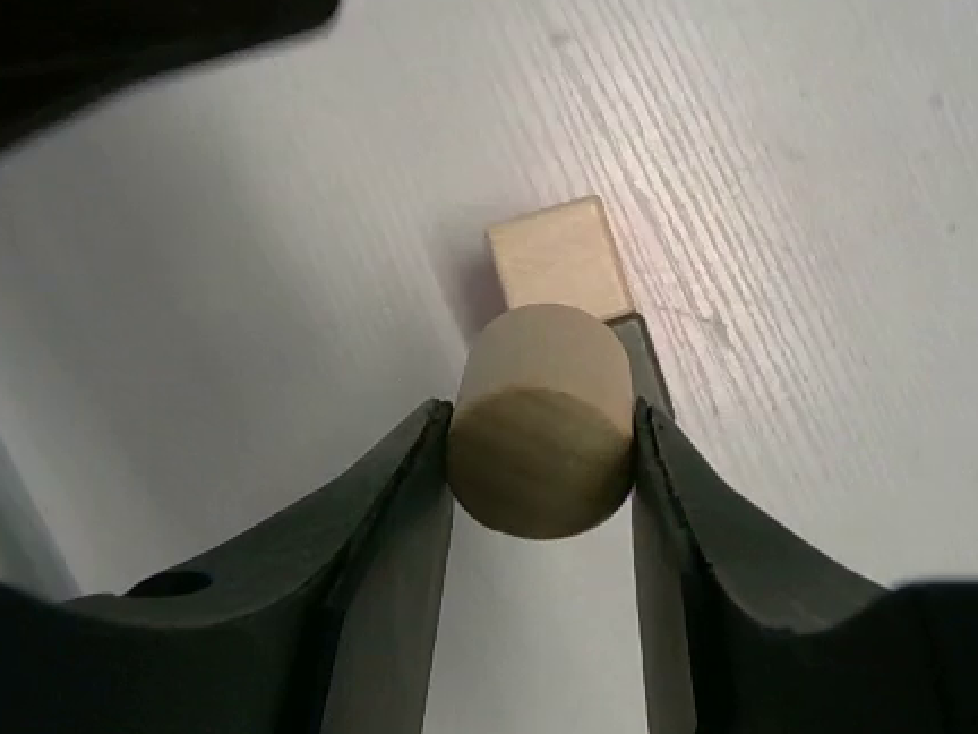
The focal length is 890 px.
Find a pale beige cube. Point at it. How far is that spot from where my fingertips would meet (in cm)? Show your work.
Where the fingertips would meet: pixel (544, 422), depth ≈ 14.9 cm
Pale beige cube: pixel (553, 254), depth ≈ 21.4 cm
Ahead = object depth − fingertip depth = 21.4 − 14.9 = 6.5 cm
Right of the fingertips ≈ -0.1 cm
Down from the fingertips ≈ -3.3 cm
Total distance = √(ahead² + right² + down²) = √(6.5² + (-0.1)² + (-3.3)²) = 7.3 cm
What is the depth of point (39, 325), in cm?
26.0
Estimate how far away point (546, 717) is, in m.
0.28
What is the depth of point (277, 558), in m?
0.08
